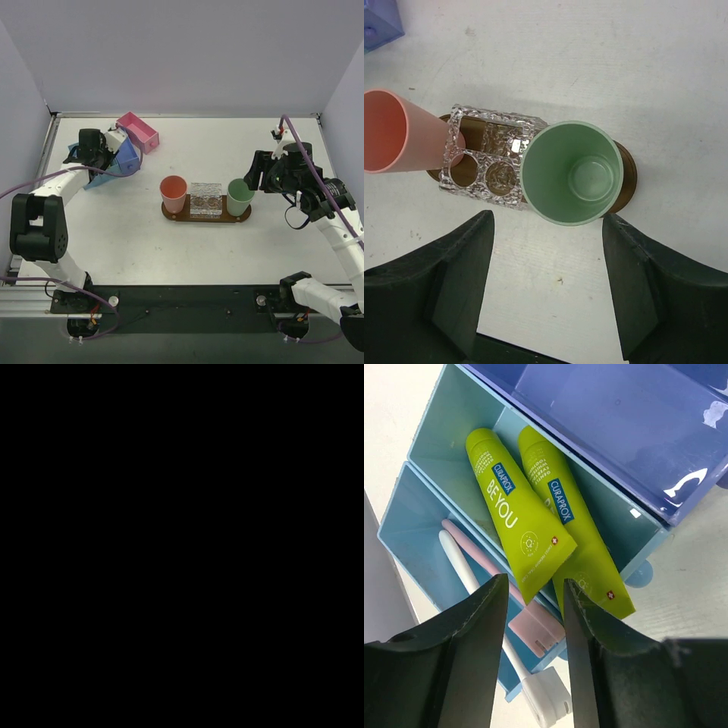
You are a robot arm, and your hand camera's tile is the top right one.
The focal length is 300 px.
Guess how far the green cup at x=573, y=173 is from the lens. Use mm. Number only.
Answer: 379
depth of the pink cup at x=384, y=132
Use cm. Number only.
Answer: 36.0
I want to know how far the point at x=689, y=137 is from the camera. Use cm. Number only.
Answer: 36.2
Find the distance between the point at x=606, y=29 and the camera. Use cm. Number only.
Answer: 39.4
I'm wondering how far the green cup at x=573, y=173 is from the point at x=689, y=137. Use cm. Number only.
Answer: 14.9
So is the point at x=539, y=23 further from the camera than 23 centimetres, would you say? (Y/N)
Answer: Y
